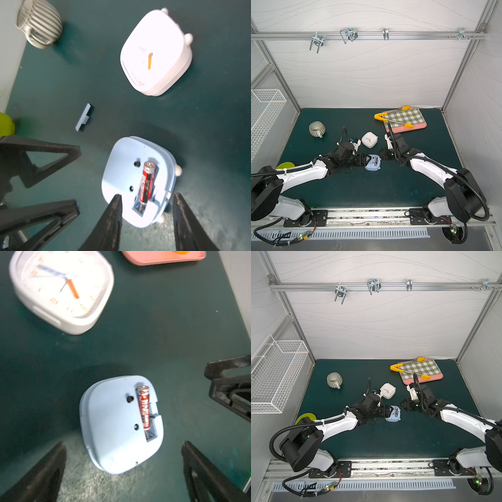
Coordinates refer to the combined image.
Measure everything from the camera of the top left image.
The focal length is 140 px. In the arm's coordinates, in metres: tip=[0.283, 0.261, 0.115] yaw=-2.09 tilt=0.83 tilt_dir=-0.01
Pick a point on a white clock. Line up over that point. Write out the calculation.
White clock: at (154, 53)
Where the gripper would land: (181, 182)
Error right in the picture ≈ -0.019 m
Error up in the picture ≈ 0.160 m
Picture right, in the arm's axes = (cos(yaw), sin(yaw)) = (cos(-2.09), sin(-2.09)) = (-0.496, -0.868)
Picture up, in the arm's axes = (-sin(yaw), cos(yaw)) = (0.868, -0.496)
Move = error right × picture right + error up × picture up = -0.019 × (-0.496, -0.868) + 0.160 × (0.868, -0.496) = (0.148, -0.063) m
Goal = tip + move = (0.283, 0.261) + (0.148, -0.063) = (0.431, 0.198) m
Length of the move = √(0.148² + (-0.063)²) = 0.161 m
Already lined up (within 0.02 m)? 0.161 ≥ 0.02, so no
